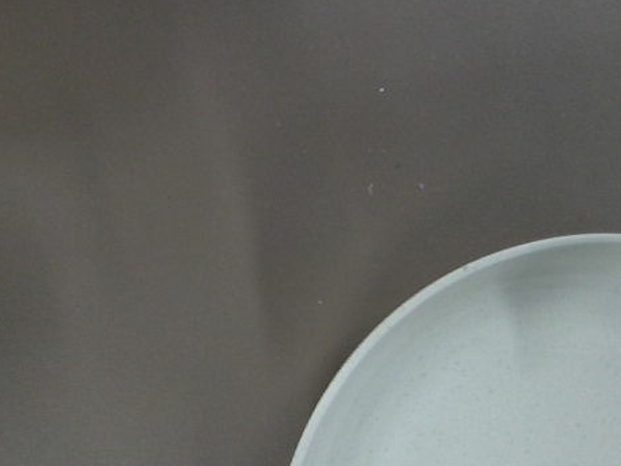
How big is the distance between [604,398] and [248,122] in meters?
0.15

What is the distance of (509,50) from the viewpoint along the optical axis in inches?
8.56

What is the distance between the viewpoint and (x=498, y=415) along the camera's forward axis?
0.697 ft

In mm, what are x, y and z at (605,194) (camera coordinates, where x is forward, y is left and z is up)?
(221, -102, 14)

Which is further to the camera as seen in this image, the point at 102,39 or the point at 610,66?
the point at 610,66

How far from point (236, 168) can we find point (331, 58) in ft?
0.16

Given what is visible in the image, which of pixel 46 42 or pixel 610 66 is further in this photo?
pixel 610 66

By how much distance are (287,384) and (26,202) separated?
10.4cm

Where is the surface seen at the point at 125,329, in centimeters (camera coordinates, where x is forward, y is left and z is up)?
(20.2, 6.0, -3.2)

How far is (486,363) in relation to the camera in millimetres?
211

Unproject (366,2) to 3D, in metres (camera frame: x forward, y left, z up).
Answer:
(0.212, -0.019, 0.079)

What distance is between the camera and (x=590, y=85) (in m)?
0.22

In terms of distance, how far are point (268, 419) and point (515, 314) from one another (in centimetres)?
8.8

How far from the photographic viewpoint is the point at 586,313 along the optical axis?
0.21 m

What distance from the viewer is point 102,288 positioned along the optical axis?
0.660 ft

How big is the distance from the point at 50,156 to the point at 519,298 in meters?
0.16

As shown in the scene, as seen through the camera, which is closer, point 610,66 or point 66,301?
point 66,301

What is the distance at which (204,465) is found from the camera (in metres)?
0.20

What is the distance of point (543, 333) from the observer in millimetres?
213

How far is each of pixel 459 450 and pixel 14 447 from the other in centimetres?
14.5

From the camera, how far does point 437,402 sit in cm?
20.9
